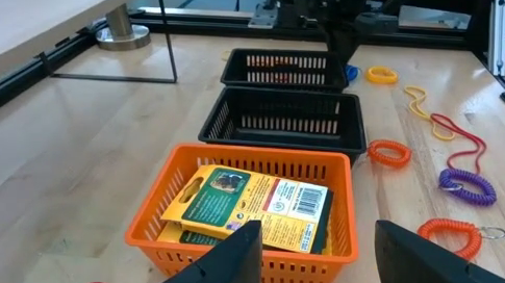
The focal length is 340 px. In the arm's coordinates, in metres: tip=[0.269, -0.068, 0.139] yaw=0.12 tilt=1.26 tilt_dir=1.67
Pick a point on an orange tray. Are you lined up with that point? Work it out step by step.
Orange tray: at (294, 269)
Going straight down, the gripper lands: below the picture
Gap right in the picture ~ 0.003 m
Gap up in the picture ~ 0.065 m
Picture right, in the arm's axes = (cos(yaw), sin(yaw)) = (cos(0.12), sin(0.12)) = (0.993, 0.120)
Picture up, in the arm's axes = (-sin(yaw), cos(yaw)) = (-0.120, 0.993)
Move = gap right * picture right + gap up * picture up = 0.003 * (0.993, 0.120) + 0.065 * (-0.120, 0.993) = (-0.005, 0.065) m
Target = tip + move = (0.269, -0.068) + (-0.005, 0.065) = (0.264, -0.003) m
Distance to move = sqrt((-0.005)**2 + 0.065**2) = 0.065 m
Lined up (within 0.02 m)? 0.065 >= 0.02, so no
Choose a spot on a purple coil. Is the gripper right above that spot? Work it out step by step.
Purple coil: at (483, 200)
Going straight down, the gripper lands: below the picture
Gap right in the picture ~ 0.190 m
Gap up in the picture ~ 0.164 m
Picture right, in the arm's axes = (cos(yaw), sin(yaw)) = (cos(0.12), sin(0.12)) = (0.993, 0.120)
Picture up, in the arm's axes = (-sin(yaw), cos(yaw)) = (-0.120, 0.993)
Move = gap right * picture right + gap up * picture up = 0.190 * (0.993, 0.120) + 0.164 * (-0.120, 0.993) = (0.169, 0.186) m
Target = tip + move = (0.269, -0.068) + (0.169, 0.186) = (0.438, 0.118) m
Distance to move = sqrt(0.169**2 + 0.186**2) = 0.251 m
Lined up (within 0.02 m)? 0.251 >= 0.02, so no
